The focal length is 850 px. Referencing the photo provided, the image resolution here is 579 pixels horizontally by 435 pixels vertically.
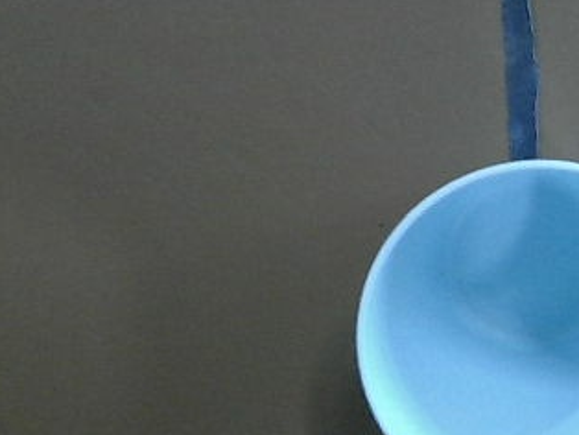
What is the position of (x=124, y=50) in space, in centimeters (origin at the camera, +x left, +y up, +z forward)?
(5.1, 5.2, 27.2)

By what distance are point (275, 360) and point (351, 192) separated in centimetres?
5.9

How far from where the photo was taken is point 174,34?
10.53 inches

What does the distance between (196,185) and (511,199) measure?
0.098 meters

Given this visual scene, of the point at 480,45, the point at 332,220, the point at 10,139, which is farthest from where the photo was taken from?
the point at 10,139

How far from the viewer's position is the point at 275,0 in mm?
258

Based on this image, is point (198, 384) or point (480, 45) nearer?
point (480, 45)

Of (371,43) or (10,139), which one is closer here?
(371,43)

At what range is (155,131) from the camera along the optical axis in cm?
27.4

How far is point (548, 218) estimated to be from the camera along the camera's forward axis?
245mm

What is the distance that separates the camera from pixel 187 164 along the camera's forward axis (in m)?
0.274

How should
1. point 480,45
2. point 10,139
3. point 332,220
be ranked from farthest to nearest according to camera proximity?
point 10,139 > point 332,220 > point 480,45

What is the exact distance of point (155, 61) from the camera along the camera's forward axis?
270 mm

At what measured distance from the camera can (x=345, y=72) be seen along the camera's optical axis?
25.7cm

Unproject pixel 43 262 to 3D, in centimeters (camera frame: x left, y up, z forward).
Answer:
(7.8, -1.4, 29.1)

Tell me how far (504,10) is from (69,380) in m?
0.183

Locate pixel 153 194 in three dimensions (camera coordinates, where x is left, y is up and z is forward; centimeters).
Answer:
(4.2, 0.8, 27.8)

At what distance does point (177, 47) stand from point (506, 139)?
10.5cm

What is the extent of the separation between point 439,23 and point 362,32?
0.024 meters

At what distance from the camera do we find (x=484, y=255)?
0.252 metres

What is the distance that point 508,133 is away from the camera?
24.8 cm

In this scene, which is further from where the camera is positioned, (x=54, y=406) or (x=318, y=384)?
(x=54, y=406)

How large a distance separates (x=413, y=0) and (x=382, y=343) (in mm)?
108
